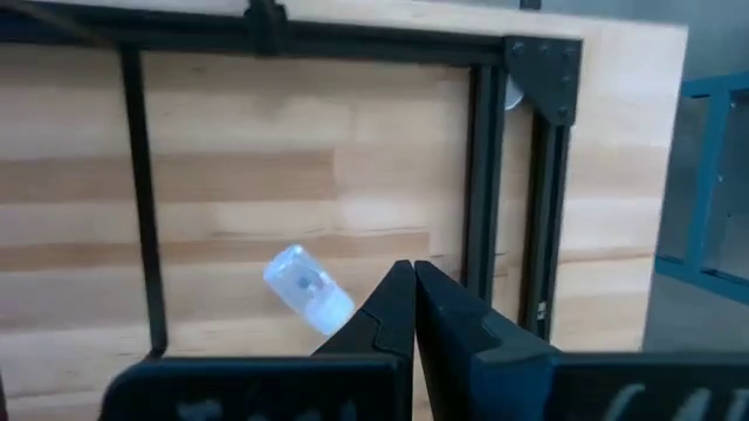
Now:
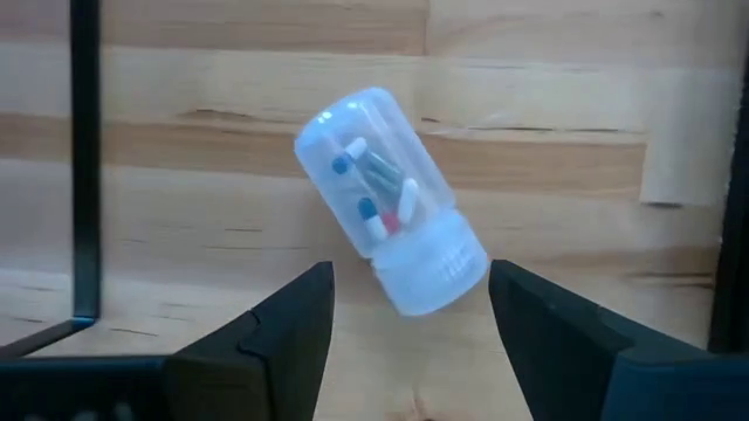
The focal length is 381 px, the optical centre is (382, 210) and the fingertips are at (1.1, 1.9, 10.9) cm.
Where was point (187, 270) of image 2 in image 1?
[218, 313]
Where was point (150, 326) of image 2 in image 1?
[199, 345]
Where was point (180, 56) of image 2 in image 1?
[204, 206]
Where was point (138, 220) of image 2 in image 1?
[185, 292]
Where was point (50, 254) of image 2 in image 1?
[131, 316]
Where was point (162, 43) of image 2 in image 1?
[192, 200]
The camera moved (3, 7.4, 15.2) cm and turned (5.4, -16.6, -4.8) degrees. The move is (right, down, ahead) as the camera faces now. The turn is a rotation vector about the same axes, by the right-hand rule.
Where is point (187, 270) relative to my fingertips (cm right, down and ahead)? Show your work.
In image 1: (218, 313)
Lens distortion: small
Corrected for the turn = (218, 313) rotated by (-5.4, 16.6, 4.8) degrees = (326, 334)
Shift in x = 326 - 187 = 139 px
Pixels from centre = 326 - 382 = -56 px
Depth = (focal length · move right - pixels from centre · move ahead) / shift = (381 · 3 - (-56) · 15.2) / 139 = (1143 - (-851.2)) / 139 = 1994.2 / 139 = 14.3 cm
Right of the camera = (x - centre x) · depth / focal length = (187 - 382) · 14.3 / 381 = -7.3 cm
Down from the camera = (y - centre y) · depth / focal length = (270 - 210) · 14.3 / 381 = 2.3 cm
Offset = (right, down, depth) - fingertips = (-7.3, 2.3, 14.3) - (1.1, 1.9, 10.9) = (-8.4, 0.4, 3.4) cm
Between the fingers? no
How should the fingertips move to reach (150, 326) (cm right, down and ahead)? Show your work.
In image 1: (199, 345)
Lens distortion: small
Corrected for the turn = (199, 345) rotated by (-5.4, 16.6, 4.8) degrees = (306, 362)
Shift in x = 306 - 150 = 156 px
Pixels from centre = 306 - 382 = -76 px
Depth = (focal length · move right - pixels from centre · move ahead) / shift = (381 · 3 - (-76) · 15.2) / 156 = (1143 - (-1155.2)) / 156 = 2298.2 / 156 = 14.7 cm
Right of the camera ≈ -9.1 cm
Down from the camera ≈ 4.5 cm
Offset = (right, down, depth) - fingertips = (-9.1, 4.5, 14.7) - (1.1, 1.9, 10.9) = (-10.2, 2.6, 3.8) cm
Between the fingers? no
